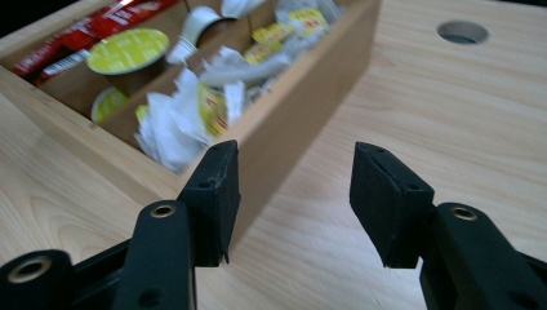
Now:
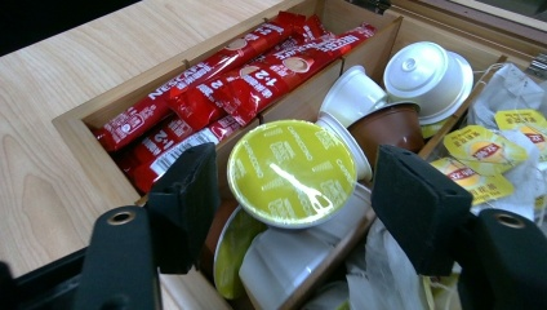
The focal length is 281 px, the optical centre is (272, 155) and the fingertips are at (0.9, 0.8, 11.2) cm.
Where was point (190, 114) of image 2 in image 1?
[72, 44]
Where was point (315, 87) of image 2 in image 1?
[165, 18]
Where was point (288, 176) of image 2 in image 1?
[124, 52]
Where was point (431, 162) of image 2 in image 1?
[247, 50]
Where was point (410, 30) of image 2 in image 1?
out of view
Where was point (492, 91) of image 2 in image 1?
[289, 2]
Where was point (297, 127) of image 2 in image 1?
[136, 32]
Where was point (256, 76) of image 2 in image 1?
[117, 15]
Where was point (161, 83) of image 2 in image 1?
[54, 33]
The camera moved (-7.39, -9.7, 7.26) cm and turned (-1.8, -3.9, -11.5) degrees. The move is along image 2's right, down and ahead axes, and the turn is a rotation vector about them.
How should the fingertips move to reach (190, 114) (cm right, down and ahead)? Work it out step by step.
In image 1: (72, 44)
Lens distortion: small
Corrected for the turn = (72, 44) rotated by (1.8, 3.9, 11.5) degrees = (123, 4)
Parallax in y = 4 - 114 = -110 px
Pixels from centre = 4 - 155 = -151 px
Depth = (focal length · move down - pixels from centre · move ahead) / parallax = (281 · (-9.7) - (-151) · 7.26) / (-110) = (-2725.7 - (-1096.26)) / (-110) = -1629.44 / (-110) = 14.8 cm
Right of the camera = (x - centre x) · depth / focal length = (190 - 272) · 14.8 / 281 = -4.3 cm
Down from the camera = (y - centre y) · depth / focal length = (114 - 155) · 14.8 / 281 = -2.2 cm
Offset = (right, down, depth) - fingertips = (-4.3, -2.2, 14.8) - (0.9, 0.8, 11.2) = (-5.2, -3.0, 3.6) cm
Between the fingers? no
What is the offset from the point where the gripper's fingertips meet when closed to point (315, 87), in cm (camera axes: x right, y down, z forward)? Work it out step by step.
In image 1: (165, 18)
Lens distortion: small
Corrected for the turn = (165, 18) rotated by (1.8, 3.9, 11.5) degrees = (215, -7)
Parallax in x = 215 - 315 = -100 px
Pixels from centre = 215 - 272 = -57 px
Depth = (focal length · move right - pixels from centre · move ahead) / parallax = (281 · (-7.39) - (-57) · 7.26) / (-100) = (-2076.59 - (-413.82)) / (-100) = -1662.77 / (-100) = 16.6 cm
Right of the camera = (x - centre x) · depth / focal length = (315 - 272) · 16.6 / 281 = 2.5 cm
Down from the camera = (y - centre y) · depth / focal length = (87 - 155) · 16.6 / 281 = -4.0 cm
Offset = (right, down, depth) - fingertips = (2.5, -4.0, 16.6) - (0.9, 0.8, 11.2) = (1.6, -4.8, 5.4) cm
Between the fingers? no
